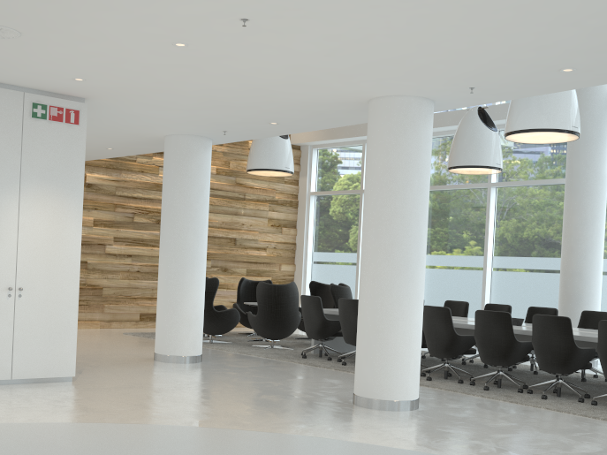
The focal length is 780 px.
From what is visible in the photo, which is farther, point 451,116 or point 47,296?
point 451,116

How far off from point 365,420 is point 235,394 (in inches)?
64.9

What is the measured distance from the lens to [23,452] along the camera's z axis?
1324 mm

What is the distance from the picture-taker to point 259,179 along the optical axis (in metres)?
17.9

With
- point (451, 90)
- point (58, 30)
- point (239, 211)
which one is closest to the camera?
point (58, 30)

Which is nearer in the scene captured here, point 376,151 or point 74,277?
point 376,151

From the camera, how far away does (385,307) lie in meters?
7.73

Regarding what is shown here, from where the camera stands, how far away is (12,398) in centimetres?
719

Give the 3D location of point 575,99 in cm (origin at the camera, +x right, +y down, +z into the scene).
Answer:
(320, -150, 952)

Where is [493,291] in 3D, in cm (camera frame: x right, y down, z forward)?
(364, 123, 1519)

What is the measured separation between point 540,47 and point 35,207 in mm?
5161

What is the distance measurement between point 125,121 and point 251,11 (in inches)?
187

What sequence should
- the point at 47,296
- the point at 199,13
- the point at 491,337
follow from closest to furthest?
the point at 199,13
the point at 47,296
the point at 491,337

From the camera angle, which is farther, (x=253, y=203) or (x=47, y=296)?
(x=253, y=203)

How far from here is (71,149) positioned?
843cm

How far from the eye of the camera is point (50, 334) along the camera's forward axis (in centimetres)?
823

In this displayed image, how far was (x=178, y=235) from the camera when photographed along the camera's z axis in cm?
1055

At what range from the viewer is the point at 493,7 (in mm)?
5257

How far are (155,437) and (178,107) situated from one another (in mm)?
7630

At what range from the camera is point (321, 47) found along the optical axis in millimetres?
6295

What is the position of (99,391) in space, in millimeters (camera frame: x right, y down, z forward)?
(-2082, 1674, 7814)

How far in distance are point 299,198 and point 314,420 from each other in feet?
39.2

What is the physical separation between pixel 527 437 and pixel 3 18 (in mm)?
5416
